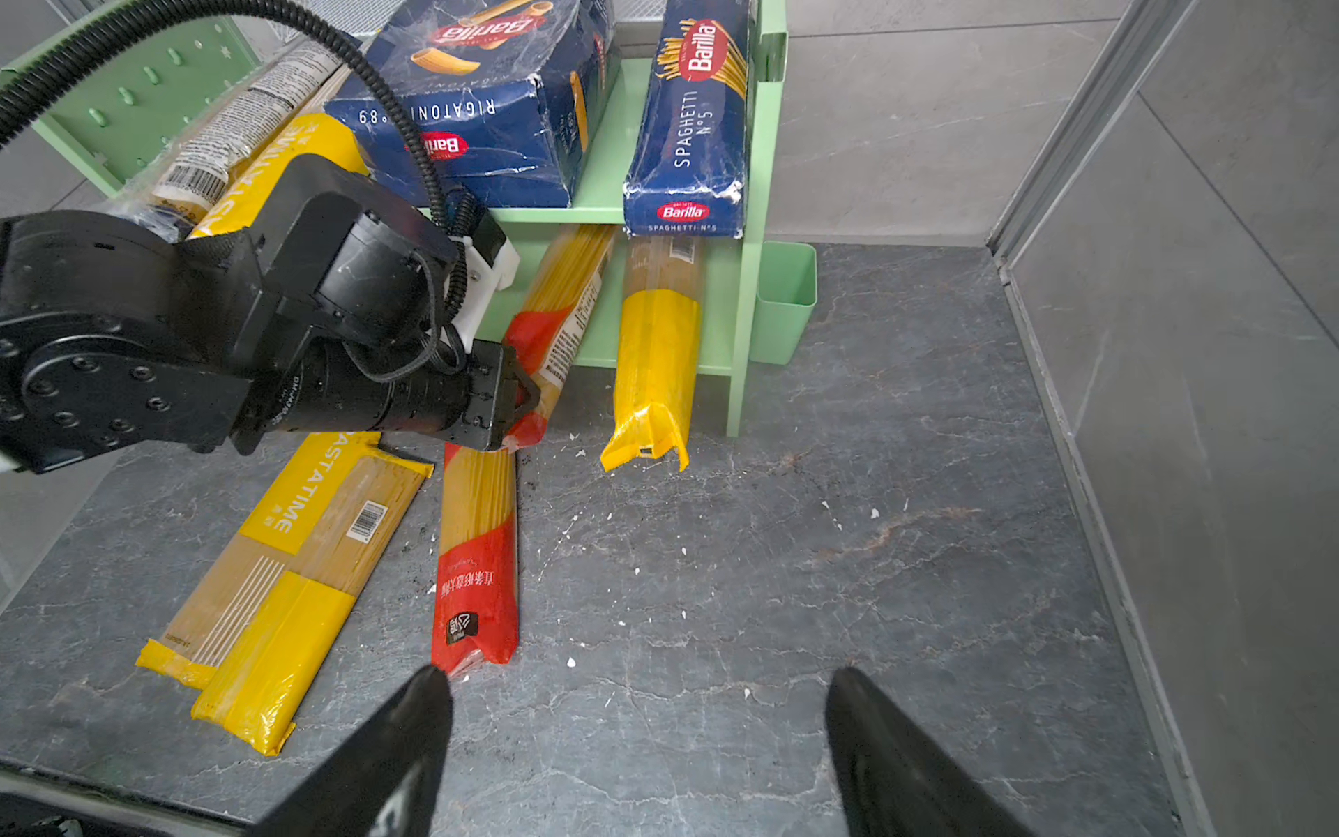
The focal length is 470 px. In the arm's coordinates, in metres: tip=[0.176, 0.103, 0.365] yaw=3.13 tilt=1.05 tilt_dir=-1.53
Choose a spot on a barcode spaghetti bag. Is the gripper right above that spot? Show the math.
Barcode spaghetti bag: at (546, 333)
Spot straight below the gripper: (683, 734)
Gap right in the image ≈ -0.099 m
Gap up in the image ≈ 0.256 m
Image right, in the arm's axes = (cos(yaw), sin(yaw)) = (cos(3.13), sin(3.13)) = (-1.000, 0.012)
Image up, in the arm's axes = (-sin(yaw), cos(yaw)) = (-0.012, -1.000)
Move = gap right × image right + gap up × image up = -0.099 × (-1.000, 0.012) + 0.256 × (-0.012, -1.000) = (0.096, -0.257) m
Goal = tip + move = (0.176, 0.103) + (0.096, -0.257) = (0.272, -0.154) m
Distance to move = √(0.096² + (-0.257)²) = 0.274 m
Lined up (within 0.02 m)? 0.274 ≥ 0.02, so no
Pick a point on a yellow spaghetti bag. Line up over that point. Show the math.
Yellow spaghetti bag: at (662, 280)
Spot straight below the gripper: (683, 734)
Gap right in the image ≈ -0.004 m
Gap up in the image ≈ 0.326 m
Image right, in the arm's axes = (cos(yaw), sin(yaw)) = (cos(3.13), sin(3.13)) = (-1.000, 0.012)
Image up, in the arm's axes = (-sin(yaw), cos(yaw)) = (-0.012, -1.000)
Move = gap right × image right + gap up × image up = -0.004 × (-1.000, 0.012) + 0.326 × (-0.012, -1.000) = (0.000, -0.326) m
Goal = tip + move = (0.176, 0.103) + (0.000, -0.326) = (0.176, -0.223) m
Distance to move = √(0.000² + (-0.326)²) = 0.326 m
Already lined up (within 0.02 m)? 0.326 ≥ 0.02, so no
